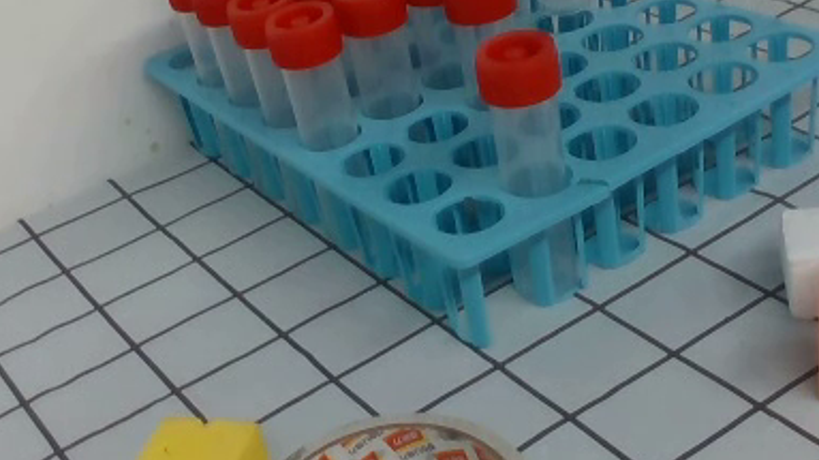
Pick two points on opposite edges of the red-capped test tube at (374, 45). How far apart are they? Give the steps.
Real span: about 2.6 cm
Opposite edges: (348, 52), (408, 37)
Apparent span = sqrt((408 - 348)^2 + (52 - 37)^2) = 62 px
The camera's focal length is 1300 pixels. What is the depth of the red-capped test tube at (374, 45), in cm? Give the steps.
Distance from the camera = focal length * real span / apparent span = 1300 * 2.6 / 62 = 54.5 cm
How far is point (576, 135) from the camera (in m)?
0.51
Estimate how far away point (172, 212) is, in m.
0.62
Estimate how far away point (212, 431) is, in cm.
41.9
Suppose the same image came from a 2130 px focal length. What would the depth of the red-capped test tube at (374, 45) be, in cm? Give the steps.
Distance from the camera = focal length * real span / apparent span = 2130 * 2.6 / 62 = 89.3 cm
